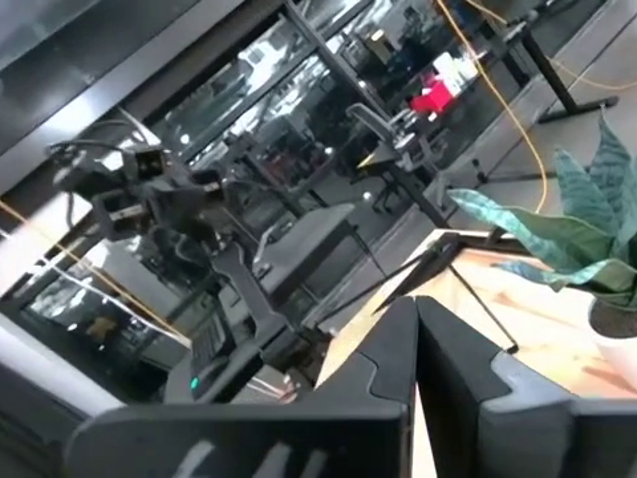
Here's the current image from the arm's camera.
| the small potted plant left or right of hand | right |
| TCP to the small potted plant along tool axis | 22 cm |
